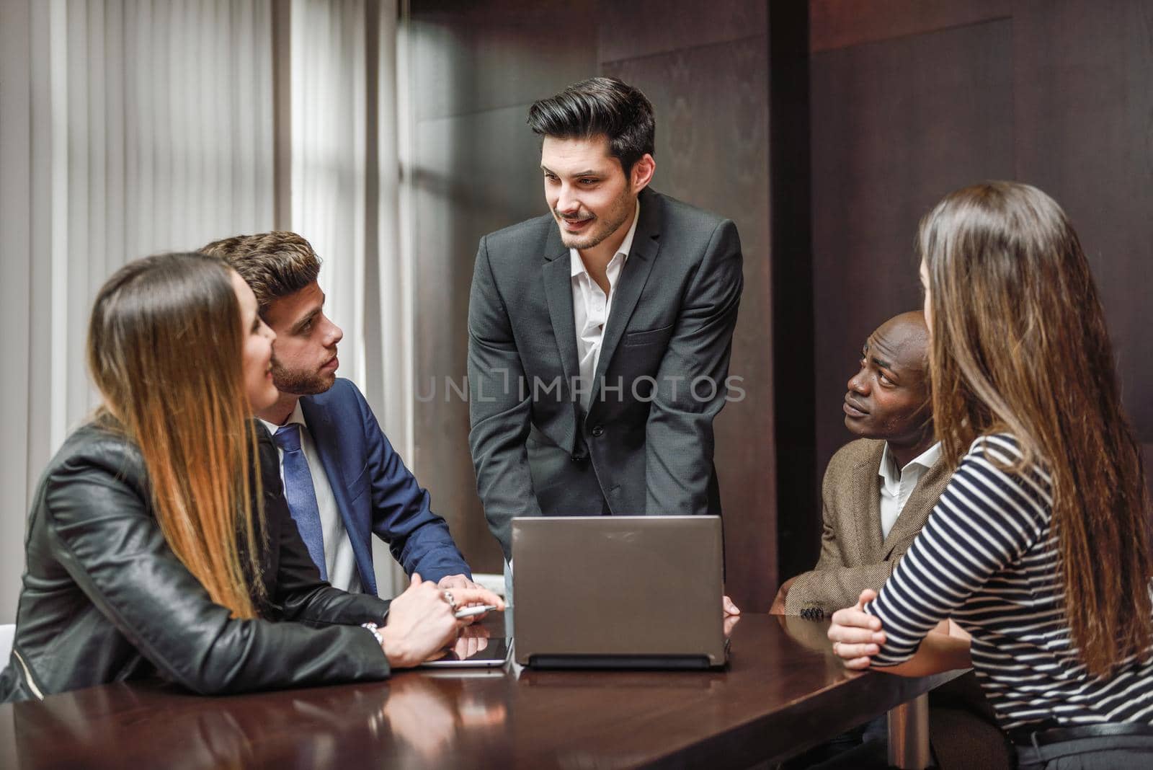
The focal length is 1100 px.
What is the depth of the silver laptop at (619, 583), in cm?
142.6
